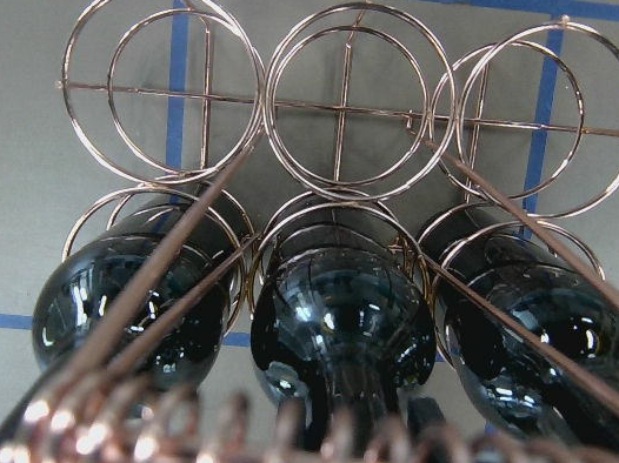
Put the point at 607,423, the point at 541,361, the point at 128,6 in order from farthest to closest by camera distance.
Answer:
the point at 128,6 → the point at 541,361 → the point at 607,423

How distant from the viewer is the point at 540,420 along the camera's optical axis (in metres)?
0.20

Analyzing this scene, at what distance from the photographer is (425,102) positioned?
347 millimetres

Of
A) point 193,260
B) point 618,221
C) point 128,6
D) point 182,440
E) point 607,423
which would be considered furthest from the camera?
point 618,221

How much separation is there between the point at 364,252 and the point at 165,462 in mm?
129

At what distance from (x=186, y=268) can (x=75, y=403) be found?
90mm

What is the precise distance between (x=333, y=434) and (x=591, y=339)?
0.11m

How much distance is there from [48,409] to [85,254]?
9.3 cm

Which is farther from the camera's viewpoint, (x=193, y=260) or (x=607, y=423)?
(x=193, y=260)

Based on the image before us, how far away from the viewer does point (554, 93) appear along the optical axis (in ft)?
1.16

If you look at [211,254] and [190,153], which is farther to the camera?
[190,153]

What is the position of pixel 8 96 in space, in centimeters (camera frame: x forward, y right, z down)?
(35.2, -19.2, -8.6)

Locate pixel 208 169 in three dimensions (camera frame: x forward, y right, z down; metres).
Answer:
(0.333, -0.061, -0.038)

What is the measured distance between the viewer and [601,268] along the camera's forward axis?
0.38 m

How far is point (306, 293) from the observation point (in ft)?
0.66

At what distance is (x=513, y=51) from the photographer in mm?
348

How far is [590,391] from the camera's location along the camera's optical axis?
0.599ft

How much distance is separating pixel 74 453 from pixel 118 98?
0.922ft

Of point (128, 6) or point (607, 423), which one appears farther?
point (128, 6)

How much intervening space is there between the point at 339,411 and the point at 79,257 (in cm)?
12.3

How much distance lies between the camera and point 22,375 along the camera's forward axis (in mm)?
388

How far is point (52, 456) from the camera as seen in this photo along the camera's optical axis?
11.8 centimetres

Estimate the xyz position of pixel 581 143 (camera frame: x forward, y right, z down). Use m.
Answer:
(0.359, 0.180, -0.058)
